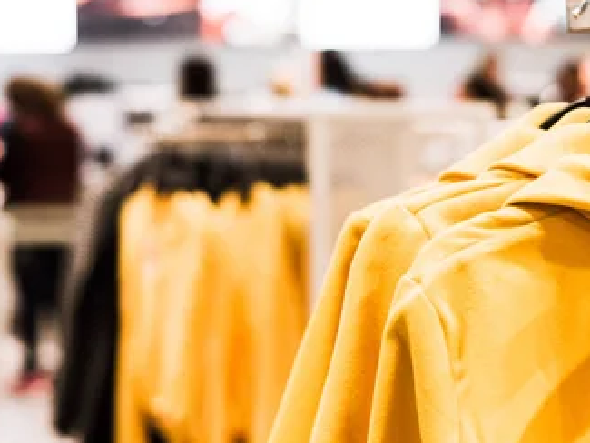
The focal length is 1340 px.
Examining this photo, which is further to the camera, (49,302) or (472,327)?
(49,302)

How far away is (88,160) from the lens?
7165mm

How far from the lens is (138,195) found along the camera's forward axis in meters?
2.87

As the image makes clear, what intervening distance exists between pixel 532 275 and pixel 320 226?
1362mm

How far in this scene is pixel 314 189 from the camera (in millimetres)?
2395

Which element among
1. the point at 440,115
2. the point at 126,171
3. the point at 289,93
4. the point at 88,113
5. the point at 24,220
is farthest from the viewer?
the point at 88,113

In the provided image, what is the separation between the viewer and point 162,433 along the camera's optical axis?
2868 mm

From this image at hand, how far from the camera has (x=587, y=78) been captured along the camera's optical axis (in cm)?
662

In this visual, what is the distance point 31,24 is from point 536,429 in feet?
26.0

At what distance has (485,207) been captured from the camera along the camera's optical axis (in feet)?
3.63

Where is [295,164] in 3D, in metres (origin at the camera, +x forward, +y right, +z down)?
(2.89, 0.00, -0.12)

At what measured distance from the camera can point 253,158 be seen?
2943mm

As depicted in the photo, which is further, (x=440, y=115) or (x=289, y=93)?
(x=289, y=93)

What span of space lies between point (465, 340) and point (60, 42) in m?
7.91

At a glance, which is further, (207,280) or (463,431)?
(207,280)

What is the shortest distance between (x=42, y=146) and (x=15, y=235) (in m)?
0.52

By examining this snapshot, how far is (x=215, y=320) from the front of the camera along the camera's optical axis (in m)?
2.58

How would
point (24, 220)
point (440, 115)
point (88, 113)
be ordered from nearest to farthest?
point (440, 115) < point (24, 220) < point (88, 113)

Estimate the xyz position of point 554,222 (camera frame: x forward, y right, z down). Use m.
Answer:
(1.03, 0.20, 0.00)

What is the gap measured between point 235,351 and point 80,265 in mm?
630

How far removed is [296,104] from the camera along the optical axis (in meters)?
2.92

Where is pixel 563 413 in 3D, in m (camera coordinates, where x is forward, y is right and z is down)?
(1.04, 0.20, 0.14)

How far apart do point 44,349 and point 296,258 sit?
4.78 m
